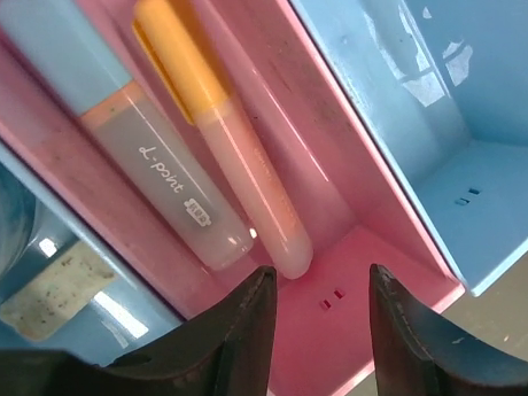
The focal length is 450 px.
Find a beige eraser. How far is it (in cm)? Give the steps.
Location: (53, 293)
Edge pixels: (39, 275), (75, 315)
Size in pixels = √((75 - 39)² + (315 - 275)²) = 54 px
Real size ≈ 2.0 cm
Distance = focal length · real size / size in pixels = 450 · 2.0 / 54 = 16.7 cm
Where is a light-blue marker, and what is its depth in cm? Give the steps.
Location: (127, 126)
Edge pixels: (100, 143), (151, 102)
Size in pixels = √((151 - 100)² + (143 - 102)²) = 65 px
Real size ≈ 2.2 cm
Distance = focal length · real size / size in pixels = 450 · 2.2 / 65 = 15.2 cm
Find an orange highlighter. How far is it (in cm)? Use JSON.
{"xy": [226, 132], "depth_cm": 16.2}
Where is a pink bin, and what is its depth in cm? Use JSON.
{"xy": [346, 276], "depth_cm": 18.7}
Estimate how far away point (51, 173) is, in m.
0.107
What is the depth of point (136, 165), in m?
0.159
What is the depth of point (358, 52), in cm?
19.1
